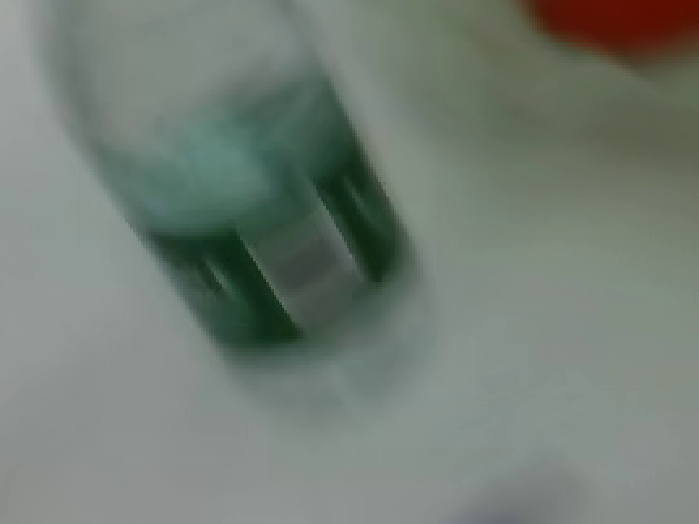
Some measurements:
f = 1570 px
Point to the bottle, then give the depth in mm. (220,149), 356 mm
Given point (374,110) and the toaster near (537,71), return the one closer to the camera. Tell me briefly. I can't find the toaster in this picture.
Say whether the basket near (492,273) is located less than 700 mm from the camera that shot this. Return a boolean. No basket in view, so I can't say.
